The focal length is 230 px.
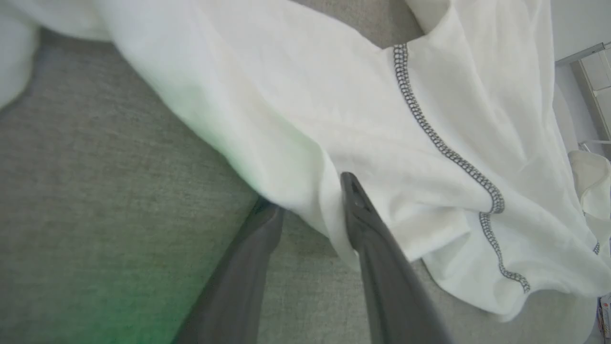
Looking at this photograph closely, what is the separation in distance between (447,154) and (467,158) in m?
0.020

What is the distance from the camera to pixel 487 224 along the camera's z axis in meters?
0.167

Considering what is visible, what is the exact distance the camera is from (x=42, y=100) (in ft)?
0.224

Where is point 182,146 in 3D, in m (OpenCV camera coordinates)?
(-0.045, -0.006, 0.086)

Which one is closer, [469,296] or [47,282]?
[47,282]

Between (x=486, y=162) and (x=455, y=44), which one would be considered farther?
(x=486, y=162)

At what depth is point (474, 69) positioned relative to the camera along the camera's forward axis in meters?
0.152

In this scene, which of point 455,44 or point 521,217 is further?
point 521,217

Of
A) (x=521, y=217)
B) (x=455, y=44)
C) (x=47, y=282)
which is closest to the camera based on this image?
(x=47, y=282)

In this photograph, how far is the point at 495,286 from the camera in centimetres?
16.7

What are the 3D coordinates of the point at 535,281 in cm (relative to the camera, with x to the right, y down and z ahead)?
(18.7, 9.5, 17.8)

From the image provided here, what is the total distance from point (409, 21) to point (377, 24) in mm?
30

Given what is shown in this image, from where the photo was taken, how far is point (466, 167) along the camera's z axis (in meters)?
0.159

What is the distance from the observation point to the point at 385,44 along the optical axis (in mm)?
155

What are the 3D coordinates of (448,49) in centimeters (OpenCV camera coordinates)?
(9.2, -7.3, 14.7)

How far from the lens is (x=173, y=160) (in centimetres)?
8.4

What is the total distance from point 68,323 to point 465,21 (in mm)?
268

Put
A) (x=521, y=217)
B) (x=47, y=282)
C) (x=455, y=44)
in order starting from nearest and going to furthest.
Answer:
(x=47, y=282), (x=455, y=44), (x=521, y=217)

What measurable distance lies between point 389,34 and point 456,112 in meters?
0.071

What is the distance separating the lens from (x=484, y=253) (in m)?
0.165

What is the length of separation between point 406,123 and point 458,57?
5.4 cm

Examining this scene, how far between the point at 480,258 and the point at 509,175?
0.066 m

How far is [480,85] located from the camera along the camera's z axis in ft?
0.511
